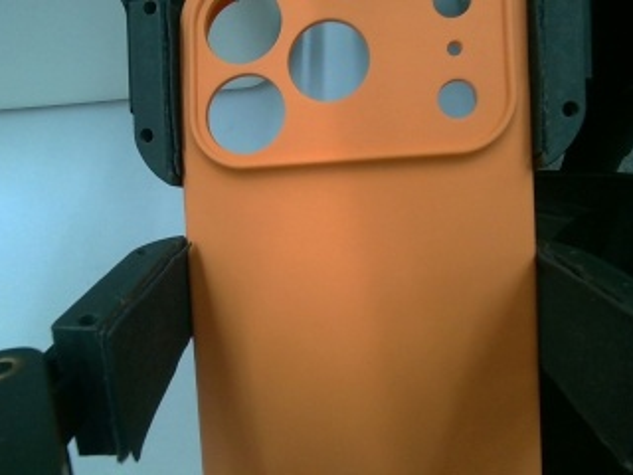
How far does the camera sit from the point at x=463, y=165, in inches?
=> 3.5 inches
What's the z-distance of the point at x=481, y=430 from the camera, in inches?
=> 3.6 inches
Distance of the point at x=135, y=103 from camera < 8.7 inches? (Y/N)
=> Y
